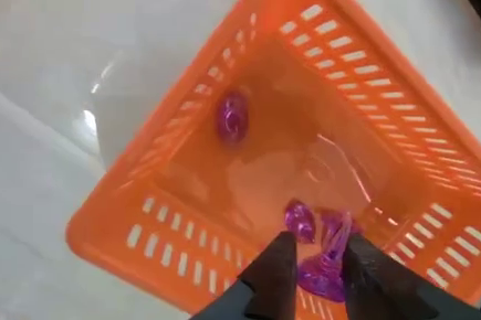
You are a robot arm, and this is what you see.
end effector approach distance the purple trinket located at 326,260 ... 2.8 inches
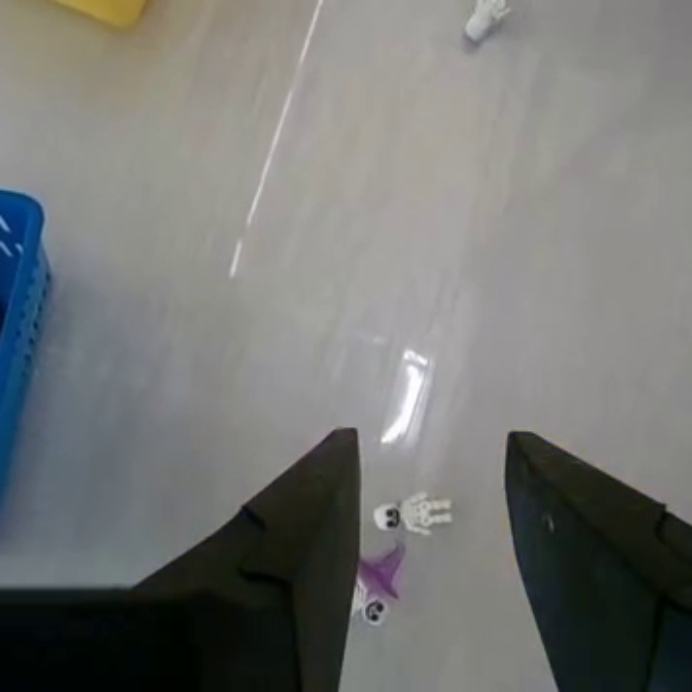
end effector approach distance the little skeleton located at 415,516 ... 5.8 inches
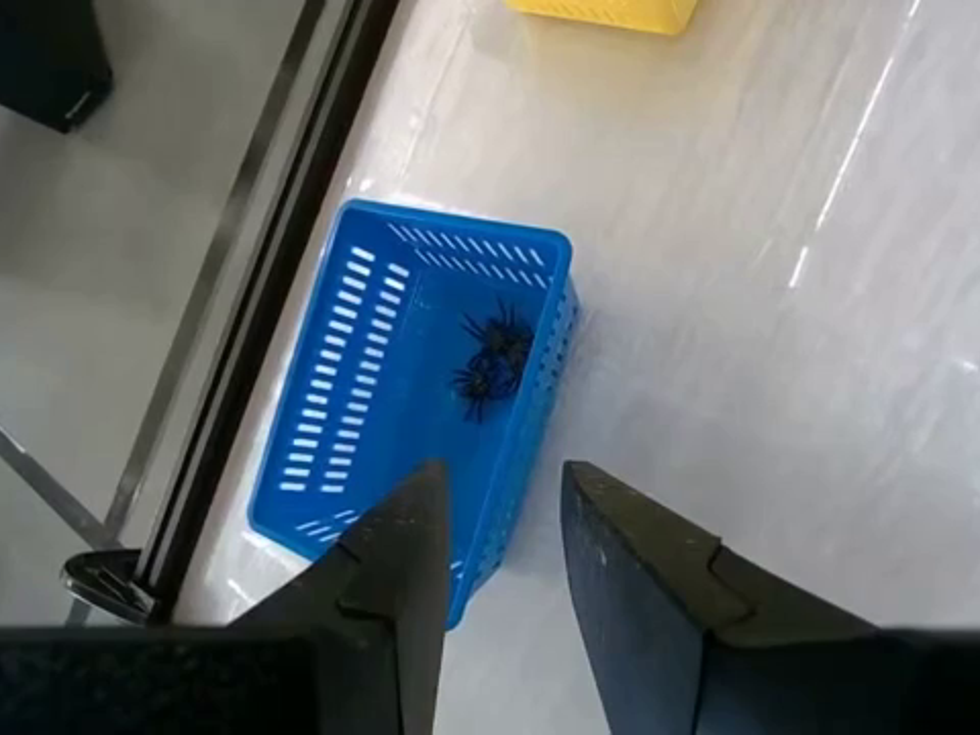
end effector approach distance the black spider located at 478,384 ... 7.4 inches
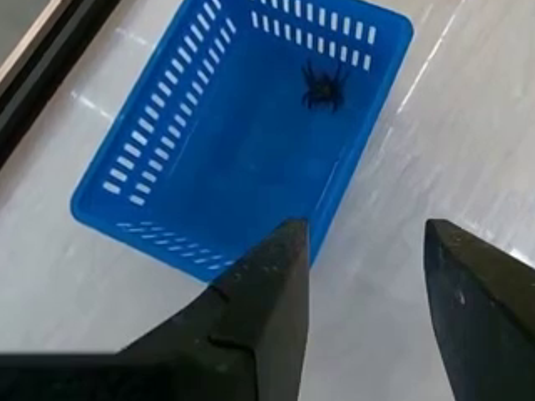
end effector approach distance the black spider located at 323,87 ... 8.2 inches
